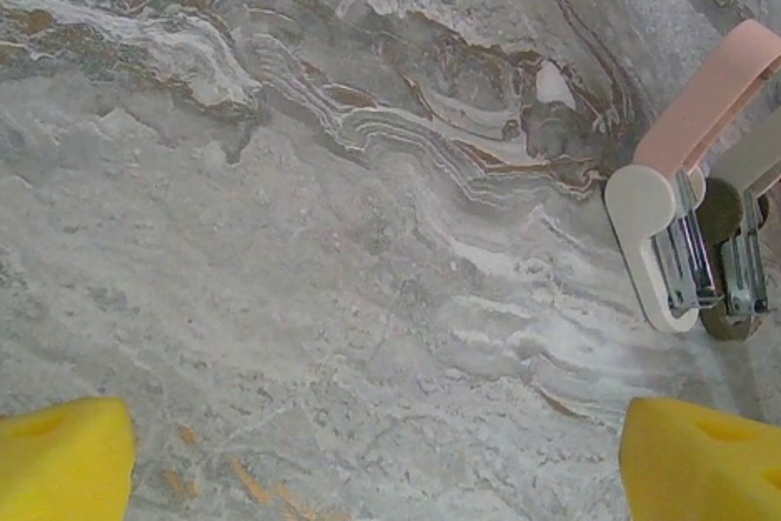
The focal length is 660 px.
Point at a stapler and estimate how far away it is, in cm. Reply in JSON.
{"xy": [653, 195], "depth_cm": 22.7}
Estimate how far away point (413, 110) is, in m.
0.197
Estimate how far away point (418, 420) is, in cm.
17.2
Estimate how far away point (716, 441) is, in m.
0.074
